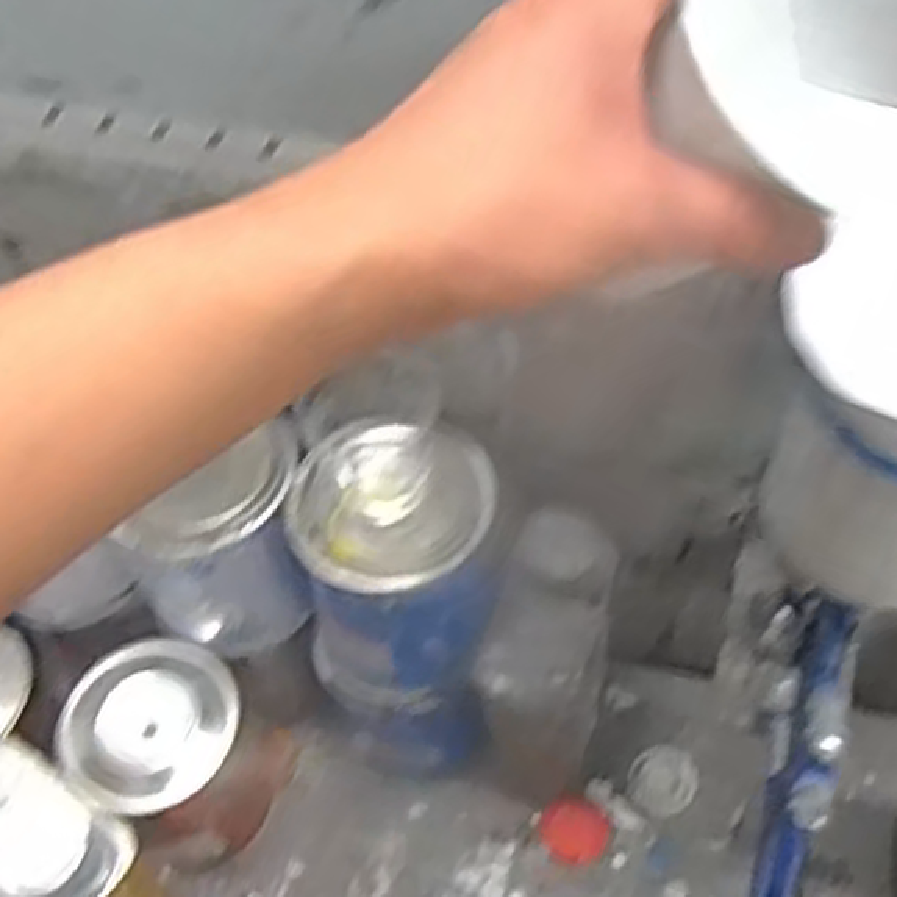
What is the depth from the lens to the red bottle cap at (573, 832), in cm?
79.6
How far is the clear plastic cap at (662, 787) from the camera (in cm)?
82.6
